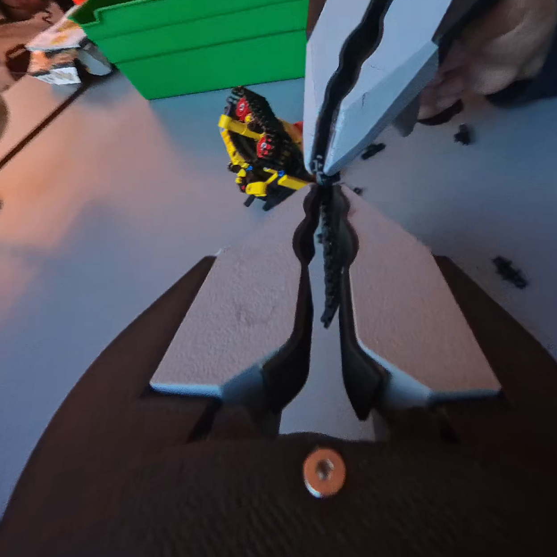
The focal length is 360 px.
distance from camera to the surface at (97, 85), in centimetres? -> I'd say 48.9 centimetres.
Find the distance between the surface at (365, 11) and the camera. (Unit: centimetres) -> Depth: 13.6 centimetres.
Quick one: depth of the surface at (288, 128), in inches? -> Roughly 9.7 inches from the viewpoint.
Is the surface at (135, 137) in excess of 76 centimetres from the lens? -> nope
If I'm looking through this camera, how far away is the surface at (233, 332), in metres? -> Somewhere near 0.080 metres.
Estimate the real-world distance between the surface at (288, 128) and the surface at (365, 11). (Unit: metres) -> approx 0.115 metres
